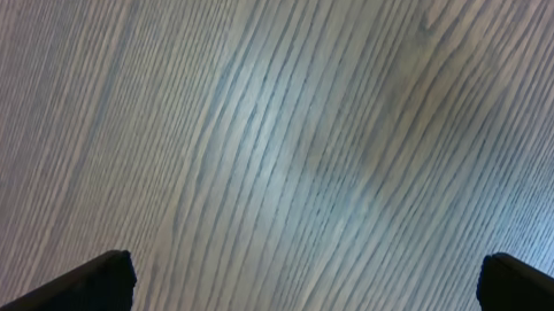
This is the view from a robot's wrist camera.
Query: Work out how far the point at [432, 290] is from the point at [24, 12].
[A] 18 centimeters [B] 80 centimeters [C] 38 centimeters
Result: [C]
Query: Work out how far the point at [105, 257] is from the point at [372, 207].
[A] 13 centimeters [B] 62 centimeters [C] 36 centimeters [D] 21 centimeters
Result: [D]
Query: Work out how far the point at [292, 186] is from the point at [428, 6].
[A] 10 centimeters [B] 16 centimeters
Result: [B]
Query: How far is the point at [428, 6] from where the picture was taken?
[A] 17 centimeters [B] 25 centimeters
Result: [B]
Query: In this photo, does the point at [372, 207] lie less than 50 centimeters from the point the shot was taken from?
[A] No [B] Yes
Result: [B]
